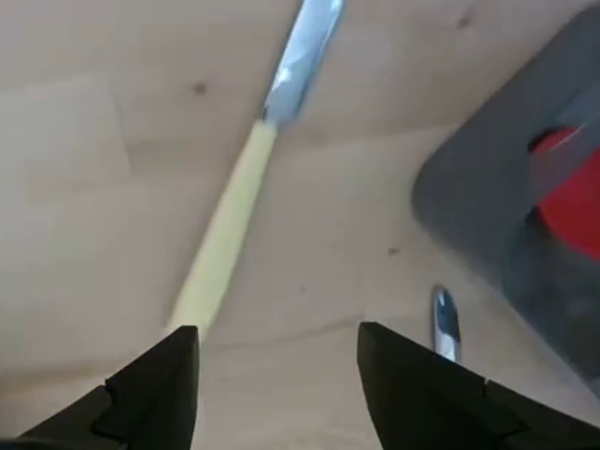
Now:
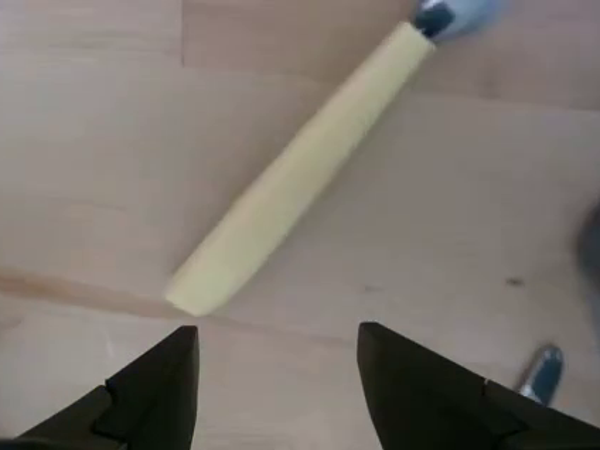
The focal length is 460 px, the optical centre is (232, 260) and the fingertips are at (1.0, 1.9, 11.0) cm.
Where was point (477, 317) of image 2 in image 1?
[382, 285]
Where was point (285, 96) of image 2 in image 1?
[201, 183]
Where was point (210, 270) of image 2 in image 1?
[196, 301]
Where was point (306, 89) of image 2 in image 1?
[214, 174]
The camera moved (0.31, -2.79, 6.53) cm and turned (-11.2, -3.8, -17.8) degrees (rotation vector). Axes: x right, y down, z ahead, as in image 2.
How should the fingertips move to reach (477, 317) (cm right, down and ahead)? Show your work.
Match in image 1: (382, 285)
Lens distortion: small
Corrected for the turn = (382, 285) rotated by (11.2, 3.8, 17.8) degrees = (415, 246)
Disparity in y = 246 - 317 = -71 px
Pixels from centre = 246 - 260 = -14 px
Depth = (focal length * move down - pixels from centre * move ahead) / disparity = (460 * (-2.79) - (-14) * 6.53) / (-71) = (-1283.4 - (-91.42)) / (-71) = -1191.98 / (-71) = 16.8 cm
Right of the camera = (x - centre x) * depth / focal length = (477 - 232) * 16.8 / 460 = 8.9 cm
Down from the camera = (y - centre y) * depth / focal length = (317 - 260) * 16.8 / 460 = 2.1 cm
Offset = (right, down, depth) - fingertips = (8.9, 2.1, 16.8) - (1.0, 1.9, 11.0) = (7.9, 0.2, 5.8) cm
Is that point where the fingertips would close? no
